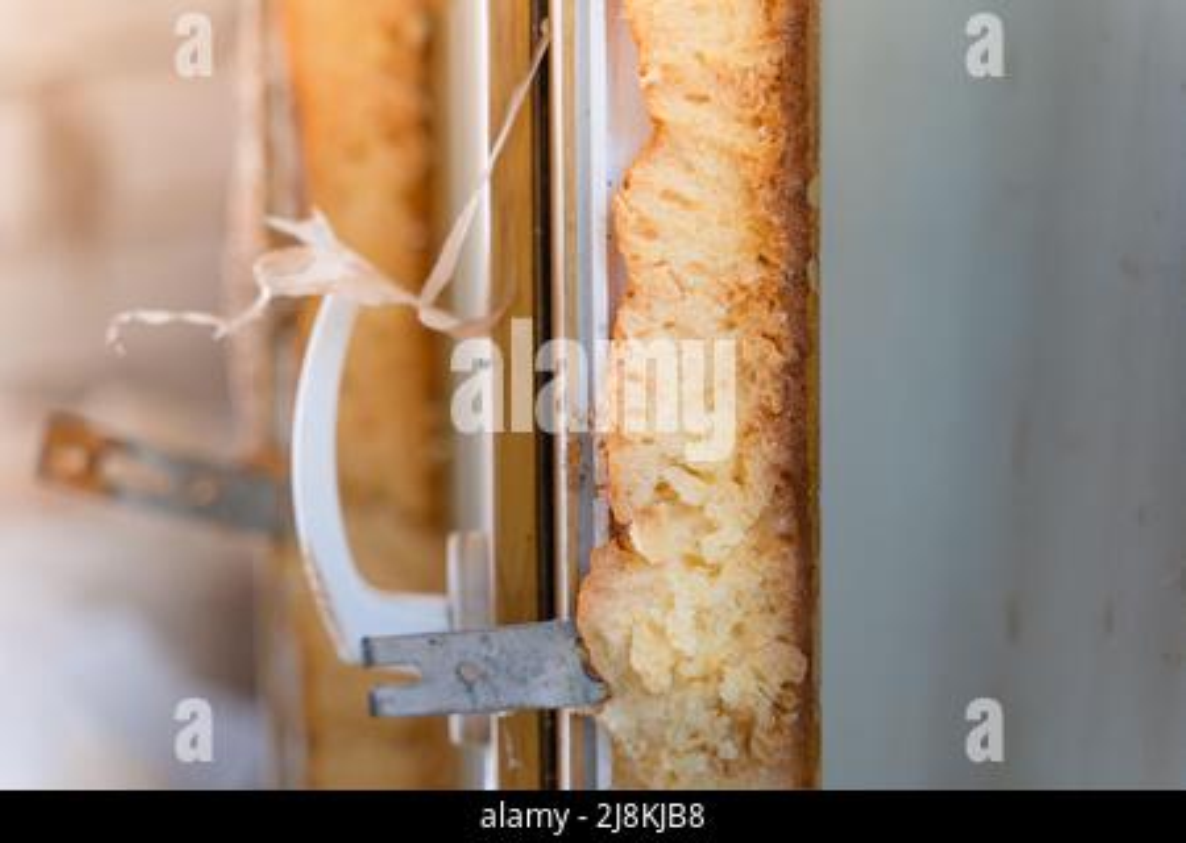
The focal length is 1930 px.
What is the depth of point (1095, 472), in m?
0.41
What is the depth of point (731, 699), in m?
0.41
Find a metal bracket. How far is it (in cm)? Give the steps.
Position in the image: (159, 478)
Endpoints: (43, 446), (285, 512)
Size in the image = sqrt((285 - 43)^2 + (512 - 446)^2) = 251 px
Physical size: about 9.0 cm
Depth = focal length * physical size / size in the image = 1930 * 9.0 / 251 = 69.2 cm
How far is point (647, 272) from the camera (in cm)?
40.0
